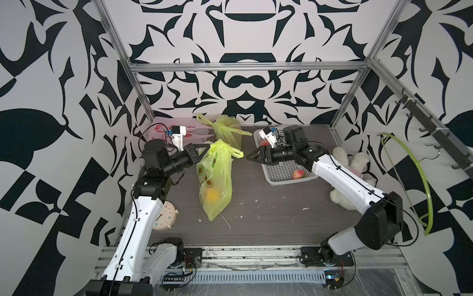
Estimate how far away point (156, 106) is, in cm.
115.0
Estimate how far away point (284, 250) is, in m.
0.782
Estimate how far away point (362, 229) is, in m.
0.467
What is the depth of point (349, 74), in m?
1.011
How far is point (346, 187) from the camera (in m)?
0.488
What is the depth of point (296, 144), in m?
0.618
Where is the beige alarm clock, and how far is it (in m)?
(167, 214), 0.840 m
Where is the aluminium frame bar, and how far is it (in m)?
(273, 66), 0.943 m
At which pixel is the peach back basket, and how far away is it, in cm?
(297, 174), 93.0 cm
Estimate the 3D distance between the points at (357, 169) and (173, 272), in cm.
94.7
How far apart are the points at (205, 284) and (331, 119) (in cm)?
115.9
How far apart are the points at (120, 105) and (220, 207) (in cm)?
69.3
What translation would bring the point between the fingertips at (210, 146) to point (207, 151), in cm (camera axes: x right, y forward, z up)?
-0.9, -1.3, -1.9
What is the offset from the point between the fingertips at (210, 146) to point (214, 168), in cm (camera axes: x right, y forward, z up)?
1.5, 0.2, -8.0
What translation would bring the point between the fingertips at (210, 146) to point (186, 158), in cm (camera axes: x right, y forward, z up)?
-6.6, -7.7, -3.7
